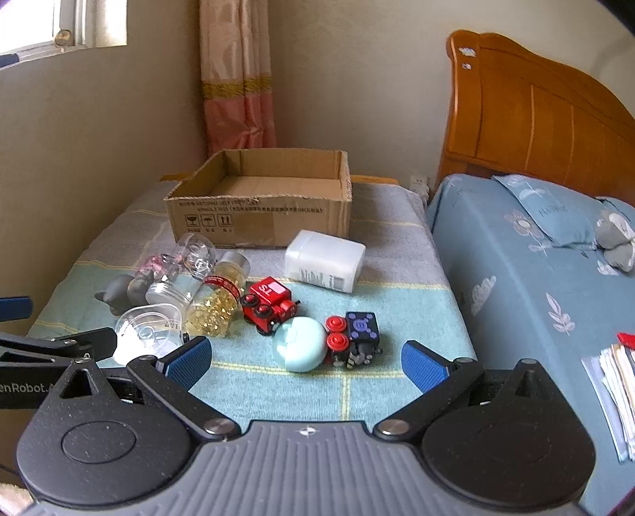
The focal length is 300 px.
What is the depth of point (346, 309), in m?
0.33
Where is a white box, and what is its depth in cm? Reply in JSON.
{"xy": [326, 260], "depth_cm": 33.4}
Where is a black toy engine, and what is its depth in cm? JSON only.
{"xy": [357, 335], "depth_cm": 26.4}
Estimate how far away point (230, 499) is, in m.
0.04
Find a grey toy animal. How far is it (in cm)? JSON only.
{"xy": [119, 292], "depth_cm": 28.8}
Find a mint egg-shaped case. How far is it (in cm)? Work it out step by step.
Pixel: (302, 343)
Opposite edges: (272, 344), (326, 344)
Size in the image = 326 - 272 = 54 px
True size ~ 5.0 cm
Depth = focal length * true size / size in the image = 300 * 5.0 / 54 = 27.8 cm
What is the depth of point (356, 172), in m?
1.27
